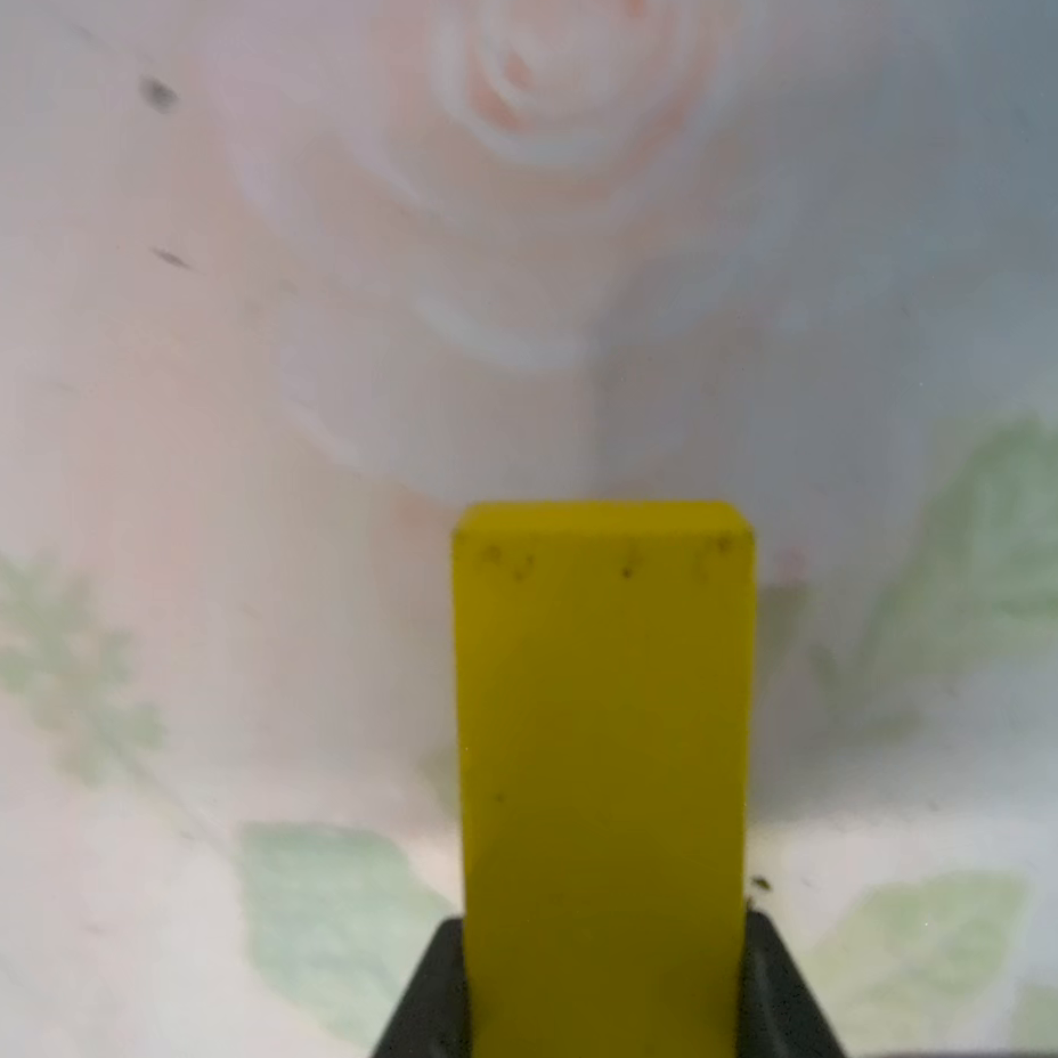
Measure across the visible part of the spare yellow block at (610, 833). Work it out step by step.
Physical size ≈ 2.9 cm
Edge pixels: (462, 833), (745, 833)
Size in pixels = 745 − 462 = 283 px
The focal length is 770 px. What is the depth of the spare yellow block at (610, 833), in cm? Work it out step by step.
Distance from the camera = focal length × physical size ÷ size in pixels = 770 × 2.9 ÷ 283 = 7.9 cm
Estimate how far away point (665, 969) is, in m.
0.080
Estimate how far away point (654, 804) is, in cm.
7.7
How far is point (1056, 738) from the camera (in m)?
0.118
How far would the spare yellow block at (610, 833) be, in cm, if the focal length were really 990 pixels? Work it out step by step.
Distance from the camera = focal length × physical size ÷ size in pixels = 990 × 2.9 ÷ 283 = 10.1 cm
